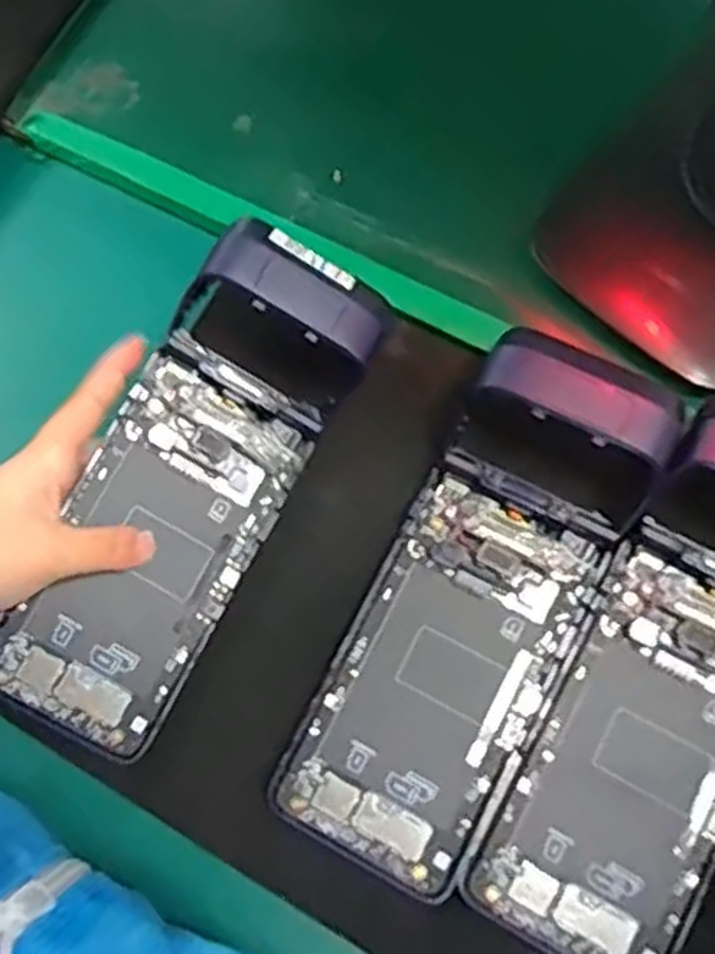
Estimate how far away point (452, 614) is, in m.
0.338
